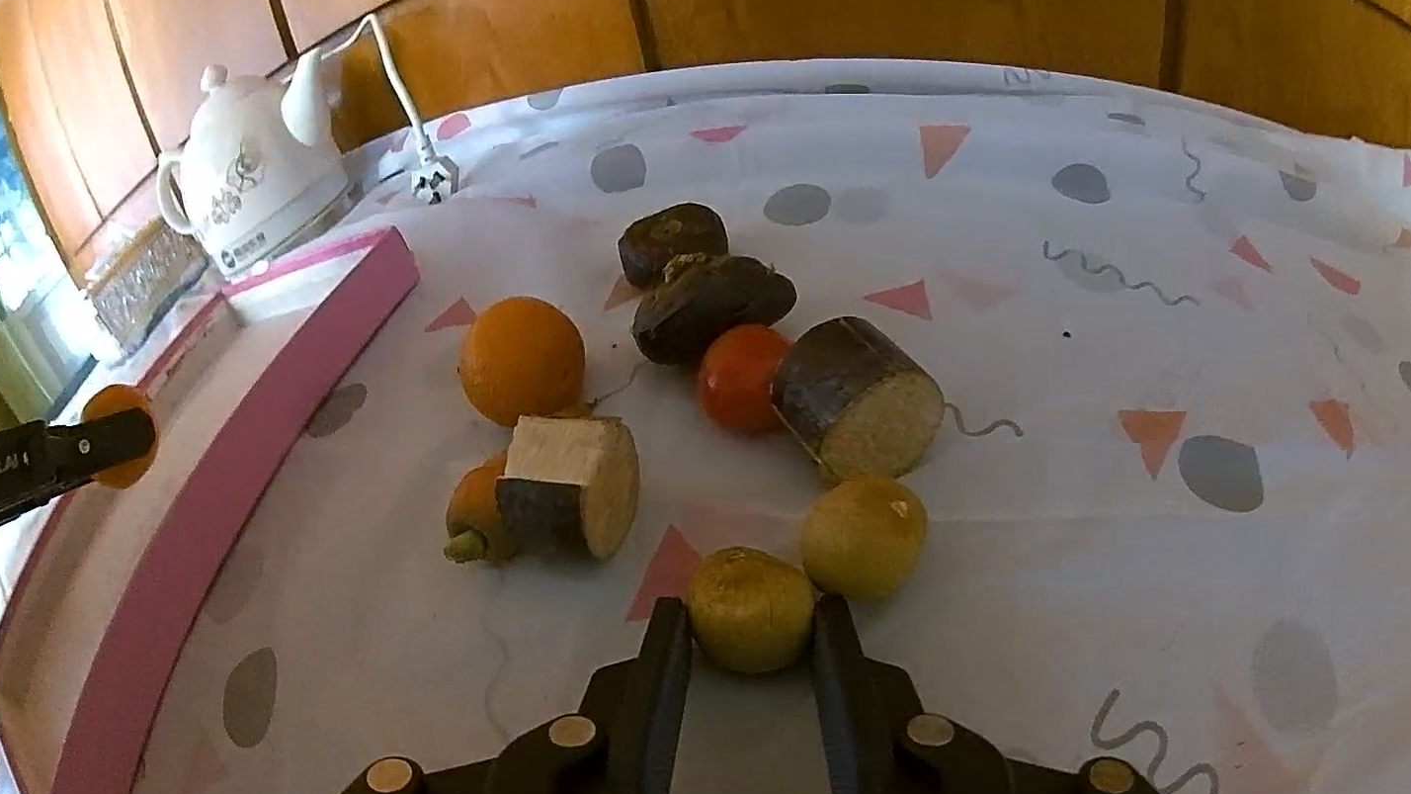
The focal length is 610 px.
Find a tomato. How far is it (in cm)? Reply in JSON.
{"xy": [737, 367], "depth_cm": 15.8}
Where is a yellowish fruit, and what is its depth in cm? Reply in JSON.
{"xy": [863, 537], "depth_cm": 11.9}
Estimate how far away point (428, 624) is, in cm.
13.5
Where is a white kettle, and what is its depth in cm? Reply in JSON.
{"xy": [276, 126], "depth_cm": 31.6}
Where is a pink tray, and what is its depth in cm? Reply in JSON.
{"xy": [292, 340], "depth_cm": 18.4}
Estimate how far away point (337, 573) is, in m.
0.15
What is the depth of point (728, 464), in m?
0.16
